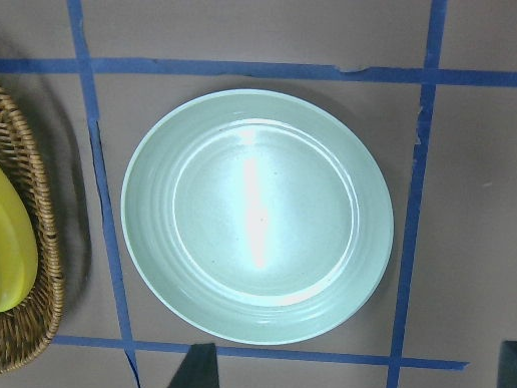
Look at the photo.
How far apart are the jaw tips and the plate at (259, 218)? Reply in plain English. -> The gap between the jaw tips and the plate at (259, 218) is about 213mm.
